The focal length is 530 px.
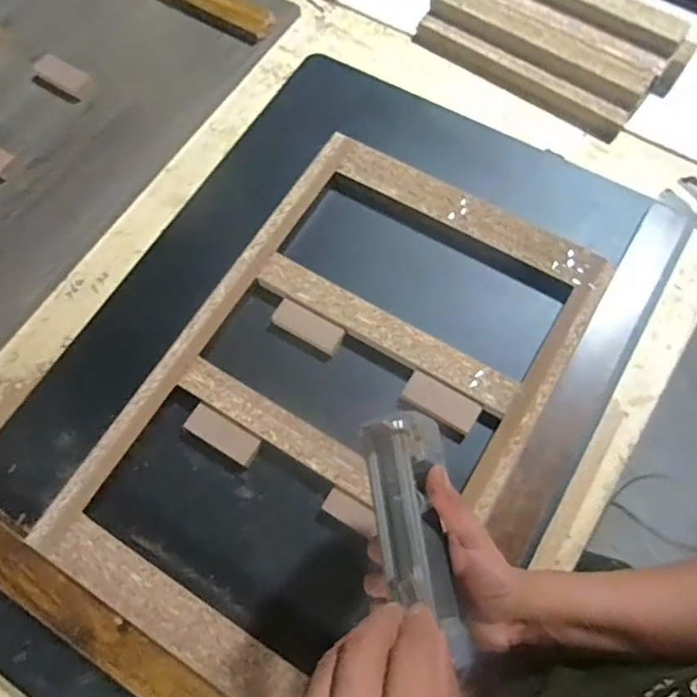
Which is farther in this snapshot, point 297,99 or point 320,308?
point 297,99

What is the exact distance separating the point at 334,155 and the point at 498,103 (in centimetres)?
24.4

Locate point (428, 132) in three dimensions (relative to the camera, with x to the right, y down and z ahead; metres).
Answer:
(0.104, -0.276, 0.690)

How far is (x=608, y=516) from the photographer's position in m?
1.283

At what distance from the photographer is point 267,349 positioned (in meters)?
0.596

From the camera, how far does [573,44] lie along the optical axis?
689mm

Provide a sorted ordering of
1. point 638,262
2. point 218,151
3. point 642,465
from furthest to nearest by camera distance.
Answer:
1. point 642,465
2. point 218,151
3. point 638,262

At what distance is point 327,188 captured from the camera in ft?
2.171

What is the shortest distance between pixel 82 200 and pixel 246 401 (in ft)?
1.263

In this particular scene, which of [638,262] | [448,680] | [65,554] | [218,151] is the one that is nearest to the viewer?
[448,680]

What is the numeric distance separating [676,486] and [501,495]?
3.281ft

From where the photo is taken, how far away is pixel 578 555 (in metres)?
0.512

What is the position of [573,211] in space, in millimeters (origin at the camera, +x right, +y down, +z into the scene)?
(267, -160, 622)

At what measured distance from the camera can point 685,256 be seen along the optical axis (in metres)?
0.615

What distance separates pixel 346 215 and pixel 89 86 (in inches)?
16.27

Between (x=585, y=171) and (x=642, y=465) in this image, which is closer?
(x=585, y=171)

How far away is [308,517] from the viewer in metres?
0.536

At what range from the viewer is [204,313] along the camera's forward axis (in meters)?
0.599

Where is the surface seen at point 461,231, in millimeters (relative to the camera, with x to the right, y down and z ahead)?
(132, -135, 618)

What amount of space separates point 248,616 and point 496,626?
258mm

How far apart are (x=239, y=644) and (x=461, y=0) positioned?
824 mm

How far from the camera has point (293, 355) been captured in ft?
1.934

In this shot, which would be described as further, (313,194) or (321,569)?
(313,194)
